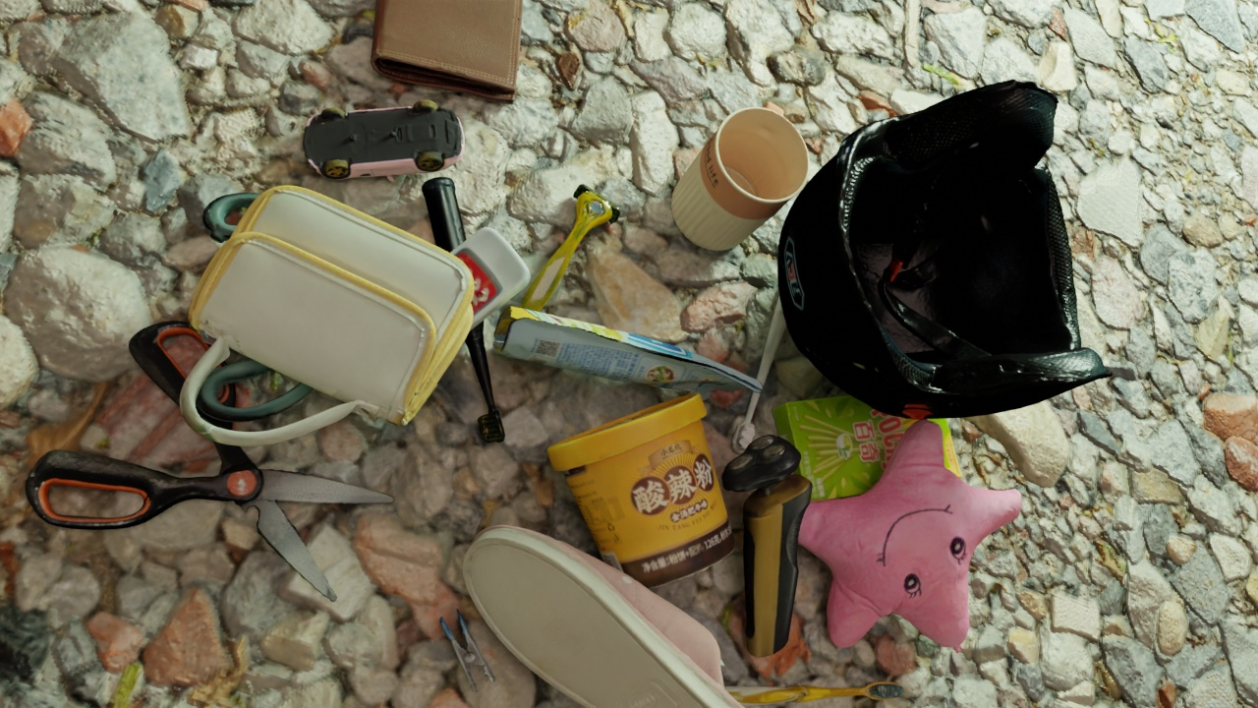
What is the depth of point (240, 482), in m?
0.598
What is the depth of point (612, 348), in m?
0.656
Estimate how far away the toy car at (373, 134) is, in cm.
70.6
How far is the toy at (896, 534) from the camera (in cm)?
71.9
